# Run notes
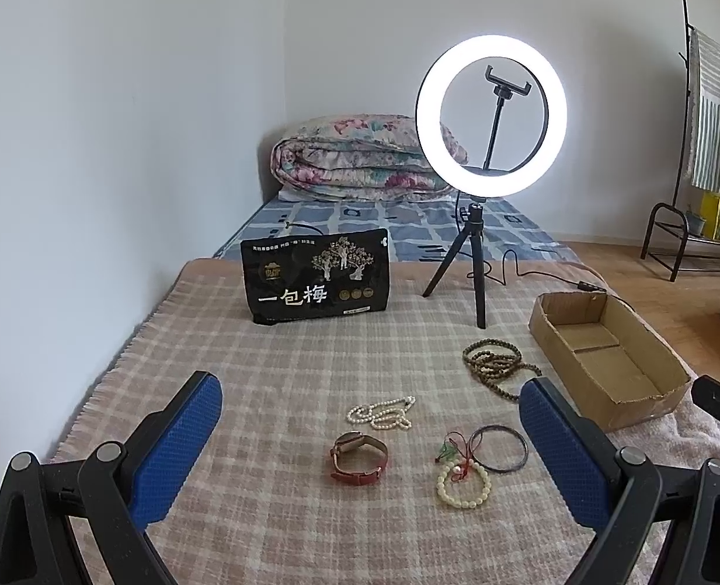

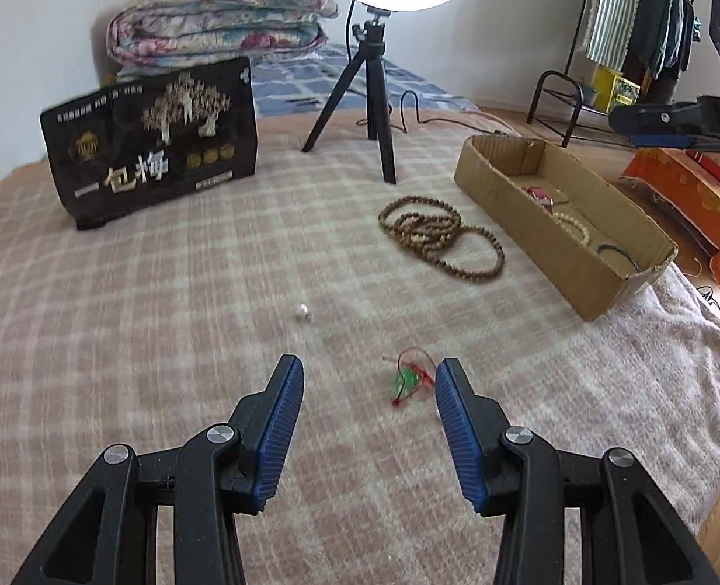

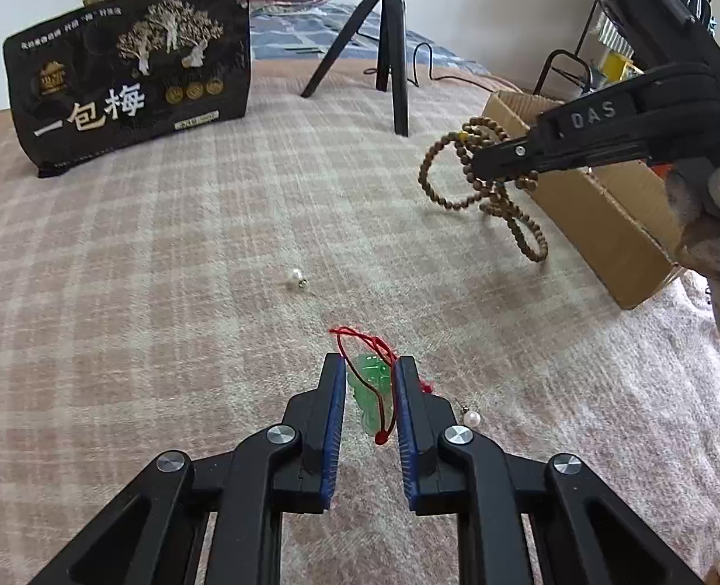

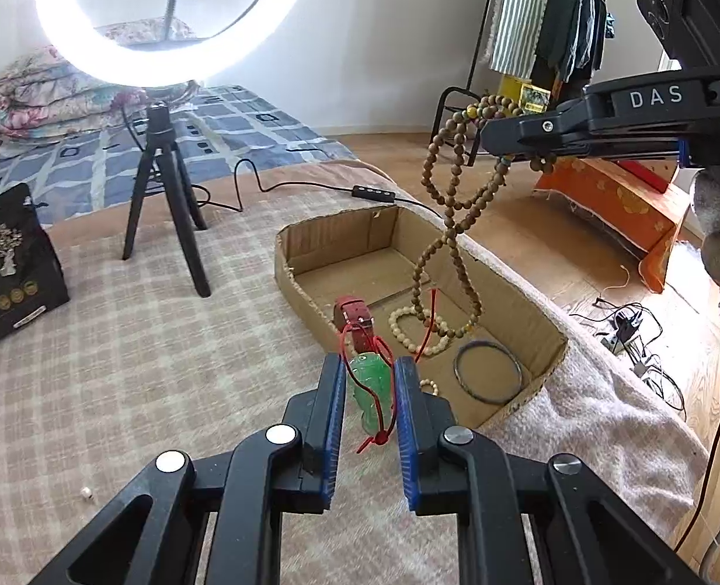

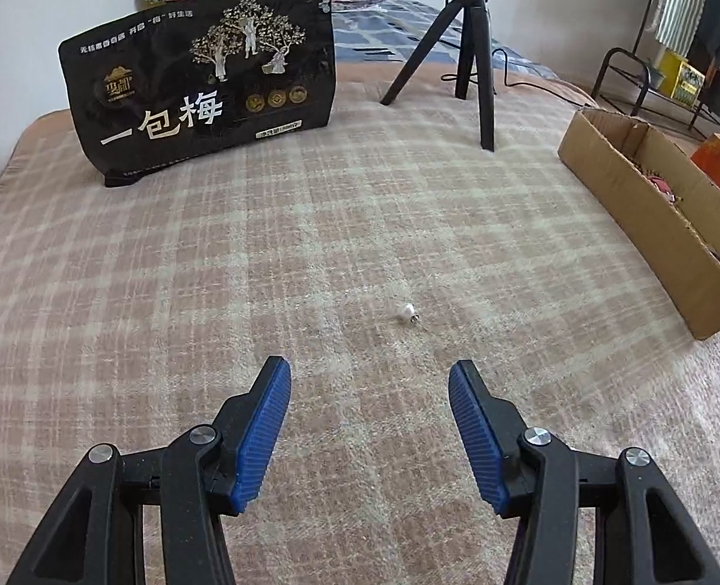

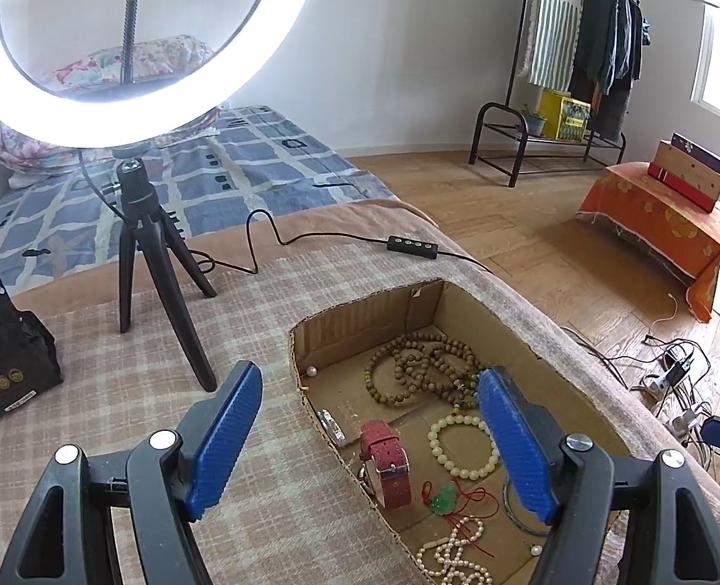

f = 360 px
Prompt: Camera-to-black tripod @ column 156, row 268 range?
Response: 26 cm

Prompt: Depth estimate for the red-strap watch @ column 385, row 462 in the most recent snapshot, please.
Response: 20 cm

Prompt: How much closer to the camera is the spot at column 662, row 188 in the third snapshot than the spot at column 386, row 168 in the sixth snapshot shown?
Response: 137 cm

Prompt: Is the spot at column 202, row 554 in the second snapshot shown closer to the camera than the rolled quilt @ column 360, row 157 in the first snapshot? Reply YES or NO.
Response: YES

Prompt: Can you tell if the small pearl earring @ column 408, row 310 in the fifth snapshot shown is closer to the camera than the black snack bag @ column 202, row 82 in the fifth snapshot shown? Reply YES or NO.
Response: YES

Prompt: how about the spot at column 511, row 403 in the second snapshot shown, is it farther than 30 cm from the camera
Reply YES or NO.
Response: NO

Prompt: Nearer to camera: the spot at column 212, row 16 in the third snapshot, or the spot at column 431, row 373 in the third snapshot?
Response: the spot at column 431, row 373 in the third snapshot

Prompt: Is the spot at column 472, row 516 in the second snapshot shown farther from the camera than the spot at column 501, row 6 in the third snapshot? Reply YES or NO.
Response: NO

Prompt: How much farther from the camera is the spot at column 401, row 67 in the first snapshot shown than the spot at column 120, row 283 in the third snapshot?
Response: 132 cm

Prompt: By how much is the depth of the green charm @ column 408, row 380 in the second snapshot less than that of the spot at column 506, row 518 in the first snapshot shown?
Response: 4 cm

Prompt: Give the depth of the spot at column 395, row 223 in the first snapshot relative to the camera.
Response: 111 cm

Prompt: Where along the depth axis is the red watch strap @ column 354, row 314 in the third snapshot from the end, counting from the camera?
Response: 28 cm

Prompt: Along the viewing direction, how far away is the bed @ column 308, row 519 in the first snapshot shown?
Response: 29 cm

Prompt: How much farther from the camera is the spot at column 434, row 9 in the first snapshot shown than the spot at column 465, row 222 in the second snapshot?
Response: 96 cm

